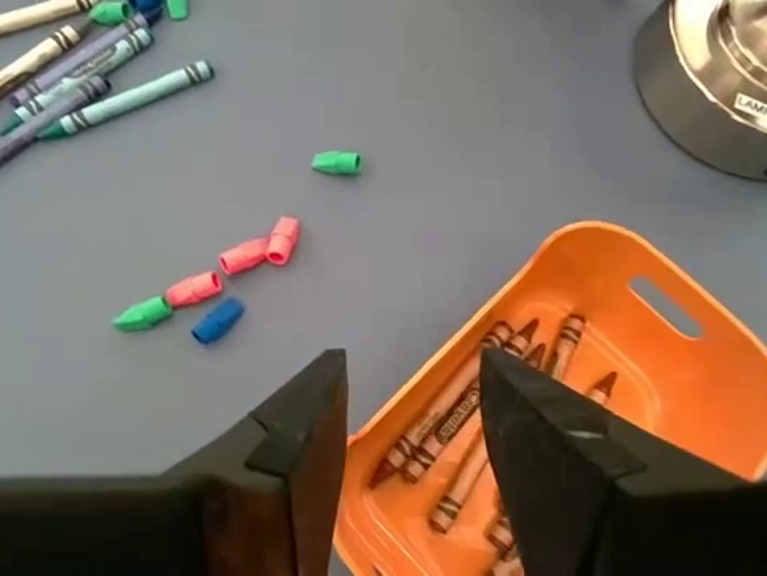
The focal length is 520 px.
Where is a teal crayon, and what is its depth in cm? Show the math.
Location: (190, 74)
Endpoints: (38, 137), (212, 67)
Size in the image = √((212 − 38)² + (137 − 67)²) = 188 px
Real size ≈ 9.2 cm
Depth = focal length × real size / size in the image = 520 × 9.2 / 188 = 25.4 cm
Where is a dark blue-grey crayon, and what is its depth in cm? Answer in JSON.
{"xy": [3, 151], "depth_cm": 24.8}
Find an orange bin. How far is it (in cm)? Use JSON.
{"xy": [699, 392], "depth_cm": 20.5}
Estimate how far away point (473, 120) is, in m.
0.27
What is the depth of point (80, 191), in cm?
24.9
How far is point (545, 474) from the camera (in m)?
0.08
